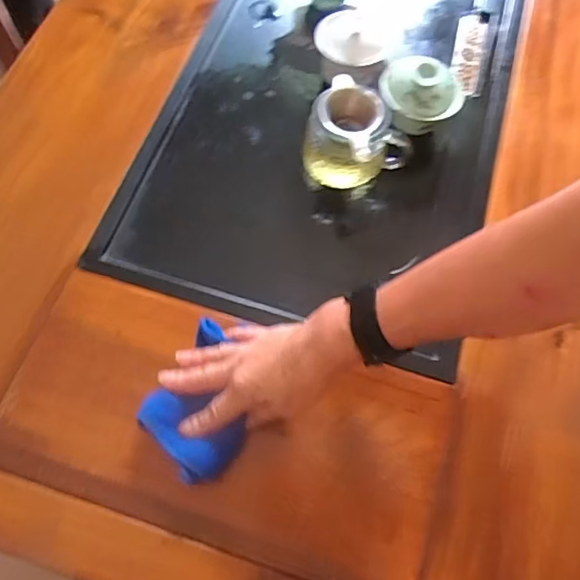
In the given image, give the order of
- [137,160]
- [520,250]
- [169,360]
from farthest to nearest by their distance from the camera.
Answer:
1. [137,160]
2. [169,360]
3. [520,250]

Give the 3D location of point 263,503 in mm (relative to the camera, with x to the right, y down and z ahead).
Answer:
(-23, 185, 450)

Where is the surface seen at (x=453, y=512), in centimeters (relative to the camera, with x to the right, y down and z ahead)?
(14.1, 19.1, 44.7)

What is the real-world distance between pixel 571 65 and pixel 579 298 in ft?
1.680

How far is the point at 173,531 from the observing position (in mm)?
437

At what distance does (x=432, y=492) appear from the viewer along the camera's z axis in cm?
45.3

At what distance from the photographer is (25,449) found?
0.458 meters

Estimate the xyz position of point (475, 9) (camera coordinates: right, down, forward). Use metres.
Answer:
(0.255, -0.386, 0.716)

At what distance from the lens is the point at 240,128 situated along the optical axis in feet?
2.051

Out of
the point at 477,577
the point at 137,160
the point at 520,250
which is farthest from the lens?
the point at 137,160

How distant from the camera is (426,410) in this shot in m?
0.485

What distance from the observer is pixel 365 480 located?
0.457m

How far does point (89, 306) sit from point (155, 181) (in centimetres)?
15.9

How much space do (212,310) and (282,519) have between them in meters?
0.204

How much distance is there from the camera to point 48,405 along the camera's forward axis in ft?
1.559

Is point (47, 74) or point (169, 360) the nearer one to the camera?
point (169, 360)

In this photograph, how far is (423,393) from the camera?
49.2cm

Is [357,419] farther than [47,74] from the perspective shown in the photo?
No

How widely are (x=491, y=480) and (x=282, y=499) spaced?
18.6 cm

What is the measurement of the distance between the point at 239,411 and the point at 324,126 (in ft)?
0.979

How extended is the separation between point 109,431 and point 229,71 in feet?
1.493

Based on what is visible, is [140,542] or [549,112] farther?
[549,112]

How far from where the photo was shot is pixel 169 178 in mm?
591
